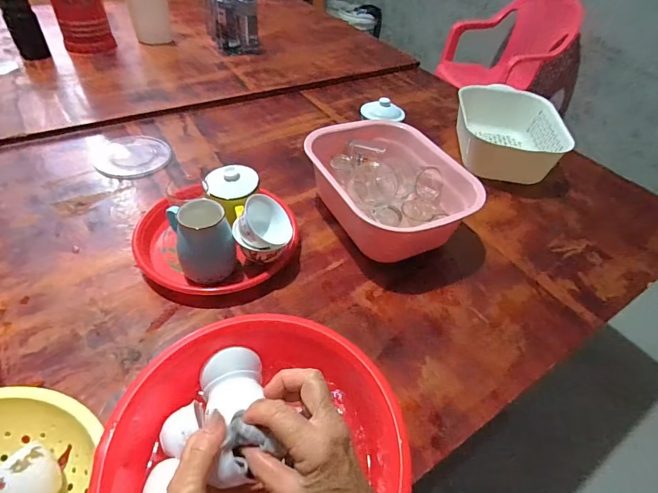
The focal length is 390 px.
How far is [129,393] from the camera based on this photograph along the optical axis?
1.245 ft

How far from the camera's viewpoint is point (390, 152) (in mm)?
710

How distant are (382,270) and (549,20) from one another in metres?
1.317

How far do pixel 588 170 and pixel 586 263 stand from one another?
0.942 ft

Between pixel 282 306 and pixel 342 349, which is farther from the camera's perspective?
pixel 282 306

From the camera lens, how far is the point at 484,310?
23.63 inches

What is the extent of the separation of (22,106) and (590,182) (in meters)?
1.248

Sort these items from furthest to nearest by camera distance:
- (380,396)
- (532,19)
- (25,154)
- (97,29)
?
1. (532,19)
2. (97,29)
3. (25,154)
4. (380,396)

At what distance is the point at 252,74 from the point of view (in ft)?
3.516

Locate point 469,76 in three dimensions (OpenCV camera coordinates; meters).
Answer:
(0.603, -0.733, 1.686)

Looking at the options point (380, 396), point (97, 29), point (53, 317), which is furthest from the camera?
point (97, 29)

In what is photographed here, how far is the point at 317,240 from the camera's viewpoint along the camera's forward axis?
678 mm

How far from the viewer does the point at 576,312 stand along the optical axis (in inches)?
23.61

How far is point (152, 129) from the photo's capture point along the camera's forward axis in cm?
87.0

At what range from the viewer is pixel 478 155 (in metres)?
0.812

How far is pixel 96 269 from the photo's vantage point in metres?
0.594

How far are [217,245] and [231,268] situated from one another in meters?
0.052

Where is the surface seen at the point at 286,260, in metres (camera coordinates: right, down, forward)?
(-0.065, 0.021, 0.601)

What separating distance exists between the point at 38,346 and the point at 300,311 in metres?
0.340

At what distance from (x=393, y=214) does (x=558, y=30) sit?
1.271 m

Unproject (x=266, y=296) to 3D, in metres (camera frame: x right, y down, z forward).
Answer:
(-0.093, 0.075, 0.588)

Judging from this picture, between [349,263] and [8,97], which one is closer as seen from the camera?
[349,263]

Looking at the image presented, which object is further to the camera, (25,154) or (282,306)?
(25,154)
